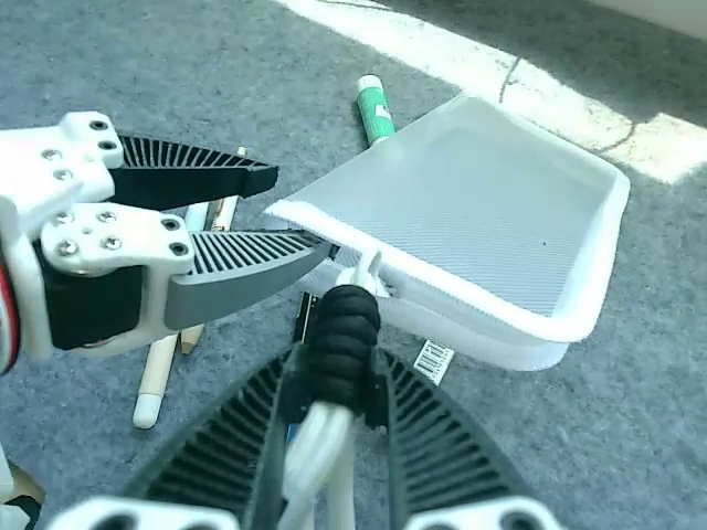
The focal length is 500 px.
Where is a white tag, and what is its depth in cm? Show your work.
Pixel: (433, 358)
Edges: (418, 354), (446, 368)
Size in the image = √((446 - 418)² + (368 - 354)²) = 31 px
Physical size ≈ 1.6 cm
Distance = focal length · physical size / size in the image = 500 · 1.6 / 31 = 25.8 cm
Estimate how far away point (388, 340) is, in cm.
26.9
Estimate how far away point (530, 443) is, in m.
0.24
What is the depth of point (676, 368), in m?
0.26
